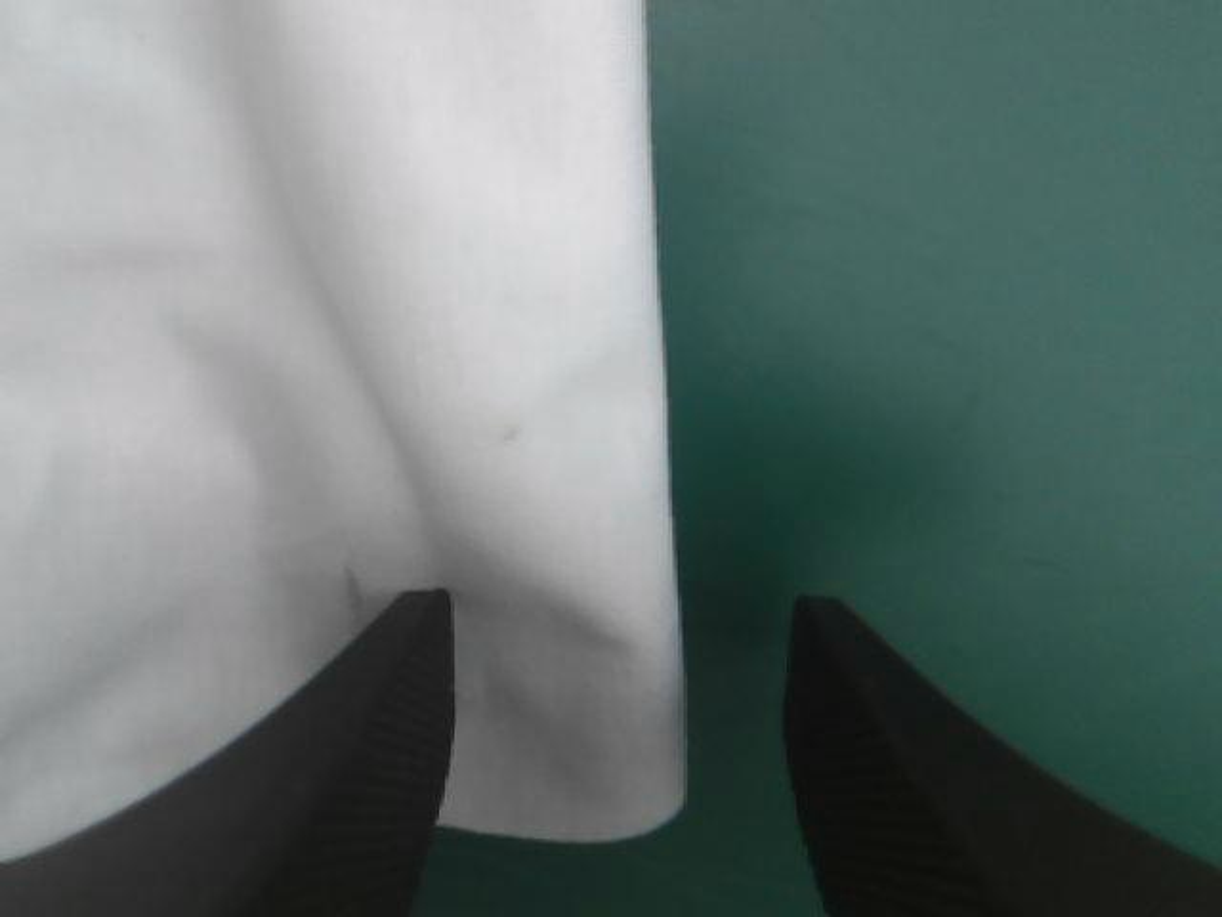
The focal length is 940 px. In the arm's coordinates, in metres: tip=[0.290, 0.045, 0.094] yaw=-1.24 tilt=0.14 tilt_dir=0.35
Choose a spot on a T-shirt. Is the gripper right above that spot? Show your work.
T-shirt: at (308, 344)
Going straight down, the gripper lands at: (618, 655)
Error right in the picture: about -0.042 m
Error up in the picture: about 0.039 m
Picture right, in the arm's axes = (cos(yaw), sin(yaw)) = (cos(-1.24), sin(-1.24)) = (0.325, -0.946)
Picture up, in the arm's axes = (-sin(yaw), cos(yaw)) = (0.946, 0.325)
Move = error right * picture right + error up * picture up = -0.042 * (0.325, -0.946) + 0.039 * (0.946, 0.325) = (0.023, 0.052) m
Target = tip + move = (0.290, 0.045) + (0.023, 0.052) = (0.313, 0.097) m
Distance to move = sqrt(0.023^2 + 0.052^2) = 0.057 m
Lined up (within 0.02 m)? 0.057 >= 0.02, so no
